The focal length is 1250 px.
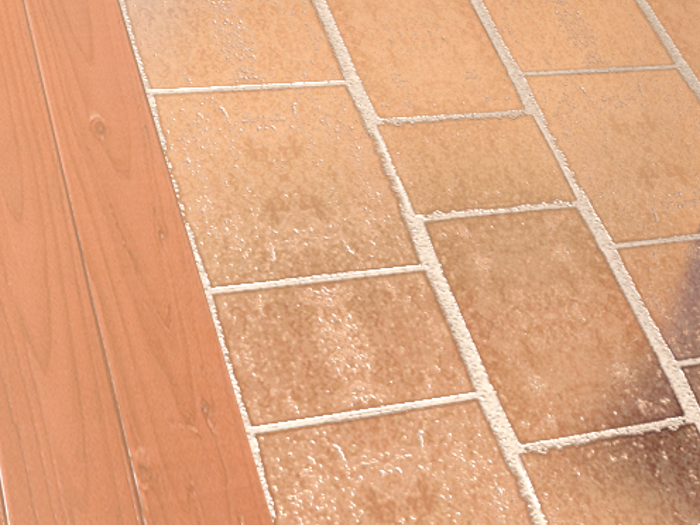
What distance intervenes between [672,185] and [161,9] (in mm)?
1144

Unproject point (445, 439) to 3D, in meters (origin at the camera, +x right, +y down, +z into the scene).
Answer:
(0.16, 0.30, 2.10)

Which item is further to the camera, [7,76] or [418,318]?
[7,76]

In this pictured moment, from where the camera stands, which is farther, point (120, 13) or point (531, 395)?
point (120, 13)

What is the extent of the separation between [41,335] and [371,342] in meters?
0.56

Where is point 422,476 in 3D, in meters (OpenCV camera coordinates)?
(0.12, 0.35, 2.04)

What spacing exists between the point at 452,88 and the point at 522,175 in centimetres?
28

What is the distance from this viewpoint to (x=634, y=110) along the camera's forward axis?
2.79 metres

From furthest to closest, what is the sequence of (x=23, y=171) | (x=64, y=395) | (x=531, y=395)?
1. (x=23, y=171)
2. (x=531, y=395)
3. (x=64, y=395)

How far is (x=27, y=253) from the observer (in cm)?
222

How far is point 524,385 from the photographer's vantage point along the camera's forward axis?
221 centimetres

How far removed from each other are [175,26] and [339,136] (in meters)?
0.44

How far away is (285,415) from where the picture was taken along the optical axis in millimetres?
2084

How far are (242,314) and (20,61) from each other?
736 millimetres

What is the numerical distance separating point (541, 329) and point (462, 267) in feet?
0.64

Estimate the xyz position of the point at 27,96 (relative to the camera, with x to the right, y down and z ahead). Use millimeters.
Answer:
(-611, -313, 2479)

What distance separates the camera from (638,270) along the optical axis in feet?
8.05

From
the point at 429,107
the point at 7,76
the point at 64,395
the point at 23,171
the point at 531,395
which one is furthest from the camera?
the point at 429,107

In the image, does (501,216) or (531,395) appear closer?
(531,395)

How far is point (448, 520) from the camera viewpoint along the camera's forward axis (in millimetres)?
1996

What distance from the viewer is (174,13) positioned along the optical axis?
2.72 meters

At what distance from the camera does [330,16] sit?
2813mm

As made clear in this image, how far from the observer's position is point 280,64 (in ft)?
8.78
